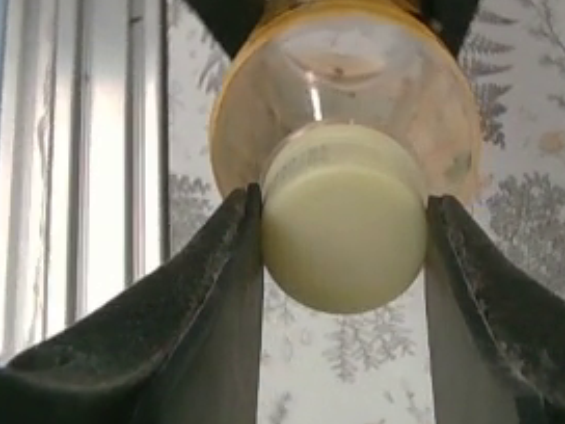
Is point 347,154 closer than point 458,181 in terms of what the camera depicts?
Yes

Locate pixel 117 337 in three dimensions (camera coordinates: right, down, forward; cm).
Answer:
(-1.6, 1.2, 8.5)

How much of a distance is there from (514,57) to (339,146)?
364mm

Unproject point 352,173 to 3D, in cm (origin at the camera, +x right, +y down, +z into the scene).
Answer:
(1.2, -0.6, 13.5)

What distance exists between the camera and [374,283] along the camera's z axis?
143 millimetres

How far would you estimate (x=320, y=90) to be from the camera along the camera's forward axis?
0.17 meters

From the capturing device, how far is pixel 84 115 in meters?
0.47

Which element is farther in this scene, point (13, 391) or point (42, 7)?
point (42, 7)

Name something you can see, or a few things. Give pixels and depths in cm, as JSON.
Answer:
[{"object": "amber bottle", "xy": [339, 57], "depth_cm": 16.6}]

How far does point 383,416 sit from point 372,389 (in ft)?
0.05

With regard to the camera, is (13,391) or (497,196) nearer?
(13,391)

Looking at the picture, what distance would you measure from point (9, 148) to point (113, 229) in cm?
7.5

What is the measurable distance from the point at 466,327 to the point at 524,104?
40.1 centimetres

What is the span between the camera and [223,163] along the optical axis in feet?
0.58

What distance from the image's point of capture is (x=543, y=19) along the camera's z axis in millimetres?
477

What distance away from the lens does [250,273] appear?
105mm

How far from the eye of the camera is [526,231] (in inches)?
17.51

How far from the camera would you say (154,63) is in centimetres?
47.4
